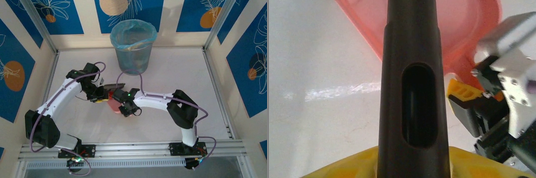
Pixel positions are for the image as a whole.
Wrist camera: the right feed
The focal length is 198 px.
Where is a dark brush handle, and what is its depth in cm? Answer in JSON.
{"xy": [411, 63], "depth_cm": 7.0}
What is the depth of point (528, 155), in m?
0.151
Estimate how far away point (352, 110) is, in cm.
23.0
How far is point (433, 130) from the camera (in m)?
0.069
